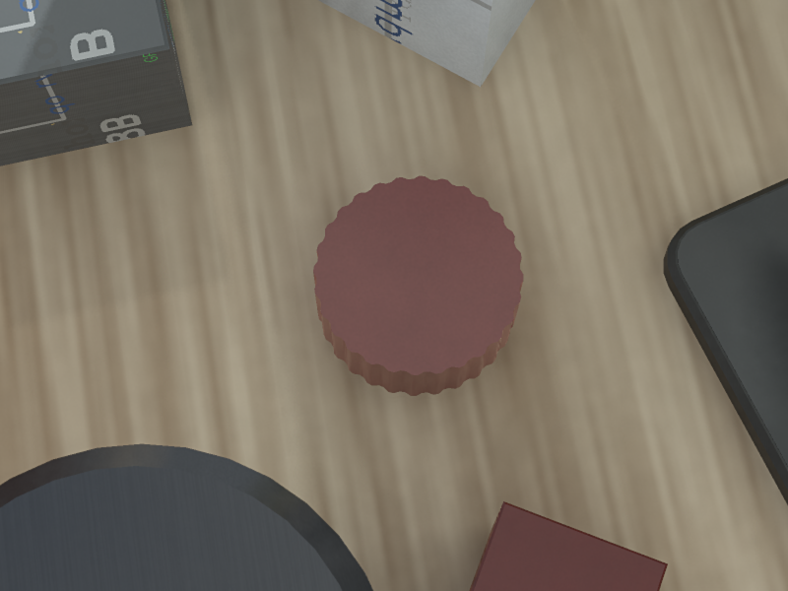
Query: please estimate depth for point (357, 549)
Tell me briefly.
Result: Approximately 312 millimeters.
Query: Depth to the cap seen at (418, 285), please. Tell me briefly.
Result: 312 millimeters from the camera.
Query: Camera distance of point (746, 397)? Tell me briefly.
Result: That's 315 millimeters.
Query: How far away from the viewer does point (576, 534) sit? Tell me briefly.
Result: About 280 millimeters from the camera.
